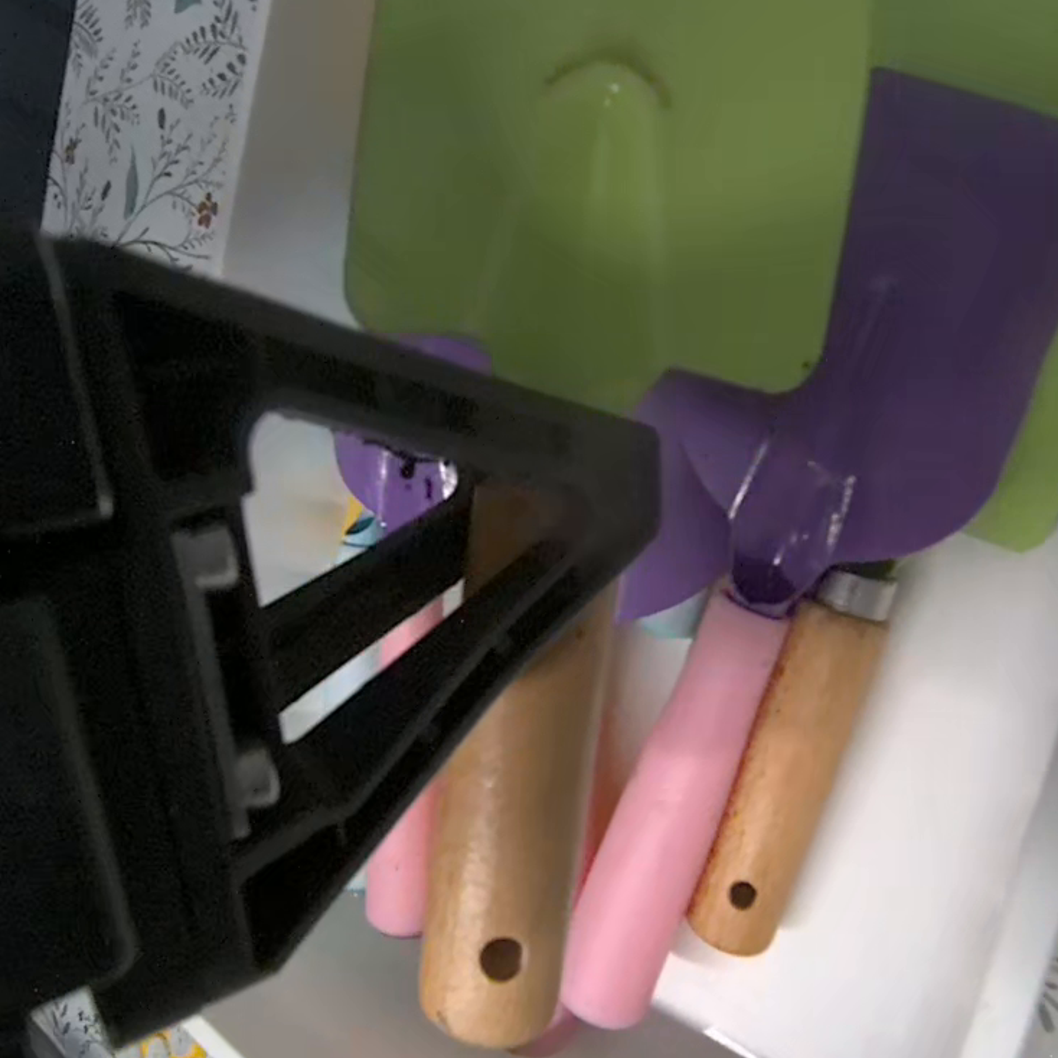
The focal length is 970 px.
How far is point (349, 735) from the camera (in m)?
0.11
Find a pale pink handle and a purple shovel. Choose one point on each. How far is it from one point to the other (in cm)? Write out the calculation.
Pale pink handle: at (665, 819), depth ≈ 21.4 cm
Purple shovel: at (848, 470), depth ≈ 19.1 cm
Difference across the image ≈ 7.5 cm
Depth difference = 21.4 - 19.1 = 2.3 cm
Straight-line distance = sqrt(difference across the image^2 + depth difference^2) = sqrt(7.5^2 + 2.3^2) = 7.8 cm
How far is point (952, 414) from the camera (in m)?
0.19
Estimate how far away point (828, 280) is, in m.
0.14
